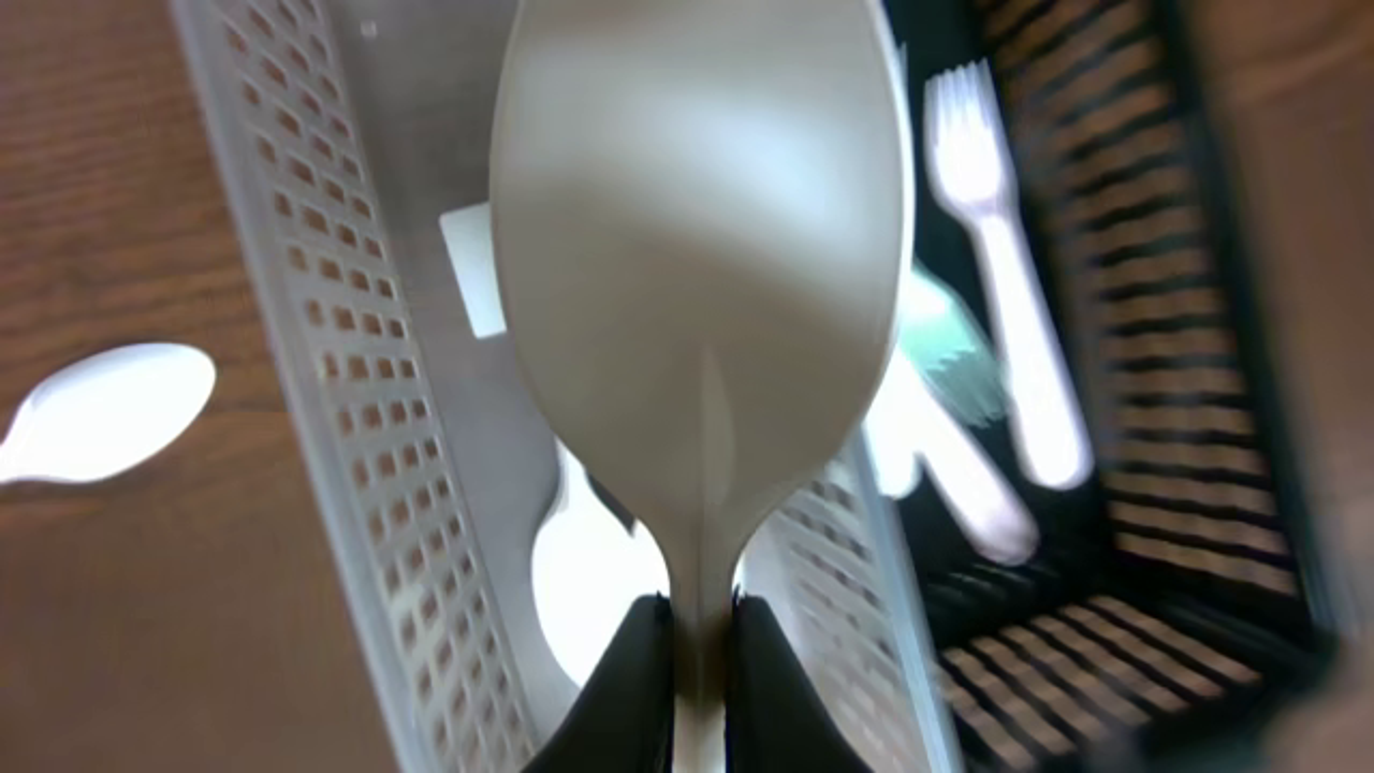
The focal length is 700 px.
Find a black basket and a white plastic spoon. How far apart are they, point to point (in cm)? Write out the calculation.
Black basket: pixel (1128, 647), depth ≈ 22.9 cm
White plastic spoon: pixel (117, 404), depth ≈ 22.8 cm
Offset in the image plane ≈ 34.4 cm
Depth offset = 22.9 - 22.8 = 0.1 cm
Distance = sqrt(offset in the image plane^2 + depth offset^2) = sqrt(34.4^2 + 0.1^2) = 34.4 cm
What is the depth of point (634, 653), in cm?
7.6
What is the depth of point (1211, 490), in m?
0.218
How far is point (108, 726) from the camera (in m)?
0.229
